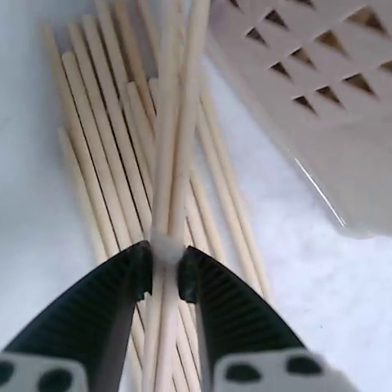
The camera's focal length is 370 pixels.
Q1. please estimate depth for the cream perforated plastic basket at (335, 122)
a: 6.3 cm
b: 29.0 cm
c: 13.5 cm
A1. c: 13.5 cm

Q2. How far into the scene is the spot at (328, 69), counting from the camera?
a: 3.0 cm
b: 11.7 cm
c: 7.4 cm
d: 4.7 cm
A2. b: 11.7 cm

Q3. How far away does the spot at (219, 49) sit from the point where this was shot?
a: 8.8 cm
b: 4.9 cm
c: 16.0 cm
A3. c: 16.0 cm

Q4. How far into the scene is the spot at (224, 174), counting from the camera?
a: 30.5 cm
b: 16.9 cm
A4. b: 16.9 cm

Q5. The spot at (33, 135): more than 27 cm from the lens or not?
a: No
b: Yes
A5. a: No

